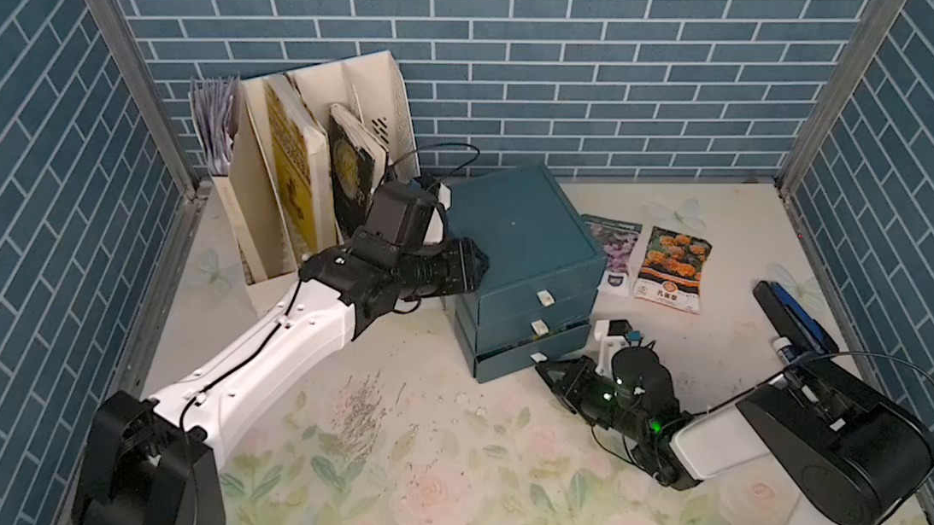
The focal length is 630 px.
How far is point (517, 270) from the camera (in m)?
0.822
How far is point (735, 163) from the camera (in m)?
1.256
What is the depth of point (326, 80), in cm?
105.4
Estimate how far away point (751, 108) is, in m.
1.153
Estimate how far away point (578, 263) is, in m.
0.835
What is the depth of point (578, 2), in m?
0.988
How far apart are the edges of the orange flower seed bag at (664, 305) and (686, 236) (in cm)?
15.4
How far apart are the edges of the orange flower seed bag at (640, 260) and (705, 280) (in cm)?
11.3
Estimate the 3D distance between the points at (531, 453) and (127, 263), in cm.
73.4
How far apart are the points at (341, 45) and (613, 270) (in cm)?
59.8
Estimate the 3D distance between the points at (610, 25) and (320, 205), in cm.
55.1
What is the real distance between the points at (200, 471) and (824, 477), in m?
0.467
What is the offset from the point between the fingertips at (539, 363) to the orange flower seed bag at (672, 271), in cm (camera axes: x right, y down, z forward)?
25.0, -12.7, 15.9
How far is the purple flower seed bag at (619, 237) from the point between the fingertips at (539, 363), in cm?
32.1
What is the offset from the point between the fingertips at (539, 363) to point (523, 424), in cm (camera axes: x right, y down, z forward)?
-2.5, 8.8, -1.3
